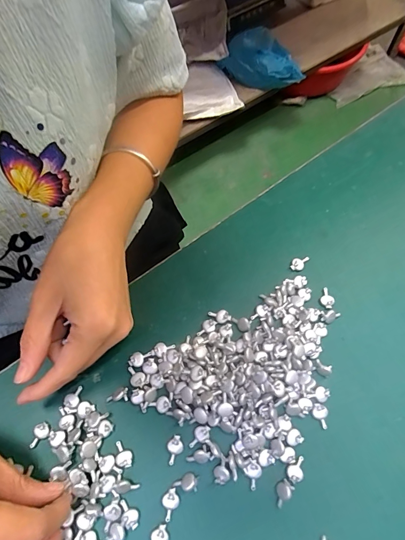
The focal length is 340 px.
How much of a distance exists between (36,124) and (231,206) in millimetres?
1026

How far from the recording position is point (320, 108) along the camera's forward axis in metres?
1.400

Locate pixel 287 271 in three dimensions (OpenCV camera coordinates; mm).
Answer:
(73, 2, 294)

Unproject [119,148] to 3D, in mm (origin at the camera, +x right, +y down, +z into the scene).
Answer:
(-71, -104, 294)

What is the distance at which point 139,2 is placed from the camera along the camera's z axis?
217 mm

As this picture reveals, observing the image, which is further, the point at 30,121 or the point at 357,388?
the point at 357,388

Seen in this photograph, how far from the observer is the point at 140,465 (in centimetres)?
23.2

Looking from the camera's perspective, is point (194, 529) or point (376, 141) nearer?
point (194, 529)

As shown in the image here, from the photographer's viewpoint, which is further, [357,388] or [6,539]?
[357,388]

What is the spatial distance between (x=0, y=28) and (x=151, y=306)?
19.7cm

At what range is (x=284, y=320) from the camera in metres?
0.272

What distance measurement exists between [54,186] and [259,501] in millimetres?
246

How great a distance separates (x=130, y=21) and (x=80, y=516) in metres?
0.323

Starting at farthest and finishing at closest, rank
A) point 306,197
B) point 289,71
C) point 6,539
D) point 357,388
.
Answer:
point 289,71 > point 306,197 > point 357,388 > point 6,539

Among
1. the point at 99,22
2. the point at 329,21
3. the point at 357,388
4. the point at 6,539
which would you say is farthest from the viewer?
the point at 329,21

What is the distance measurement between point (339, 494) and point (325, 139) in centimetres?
127.0

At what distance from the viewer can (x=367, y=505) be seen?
223 millimetres

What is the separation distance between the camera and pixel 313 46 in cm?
129.4

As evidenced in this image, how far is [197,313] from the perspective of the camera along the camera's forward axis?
0.277 m

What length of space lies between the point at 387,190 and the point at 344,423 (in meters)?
0.221

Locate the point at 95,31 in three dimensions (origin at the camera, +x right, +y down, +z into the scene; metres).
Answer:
(-0.069, -0.153, 0.219)

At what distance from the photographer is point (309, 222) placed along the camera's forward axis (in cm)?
31.4

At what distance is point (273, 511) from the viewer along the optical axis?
22.4cm
